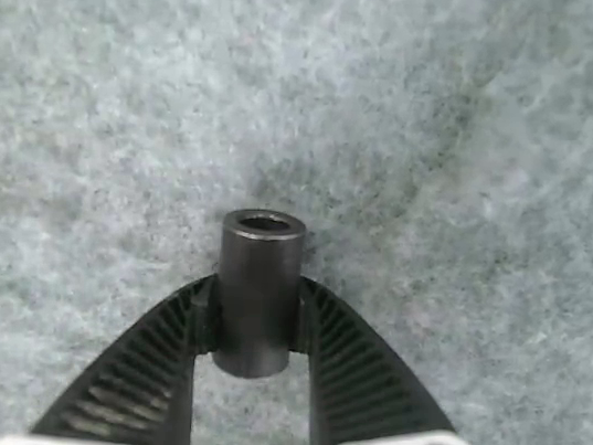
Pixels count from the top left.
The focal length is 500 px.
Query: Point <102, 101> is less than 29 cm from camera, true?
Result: Yes
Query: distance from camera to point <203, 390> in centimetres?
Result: The camera is 13.3 cm from point <203, 390>.
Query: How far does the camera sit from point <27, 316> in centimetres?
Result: Its depth is about 12.7 cm.
